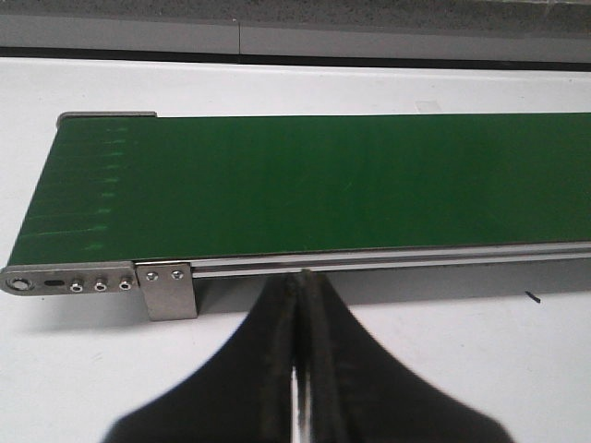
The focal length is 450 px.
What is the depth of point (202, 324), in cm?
33.6
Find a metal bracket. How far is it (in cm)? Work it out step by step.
Location: (167, 288)
Edges: (143, 293), (194, 290)
Size in the image = √((194 - 143)² + (293 - 290)²) = 51 px
True size ≈ 3.3 cm
Distance = focal length × true size / size in the image = 450 × 3.3 / 51 = 29.1 cm
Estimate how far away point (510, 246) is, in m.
0.32
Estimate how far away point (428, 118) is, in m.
0.41
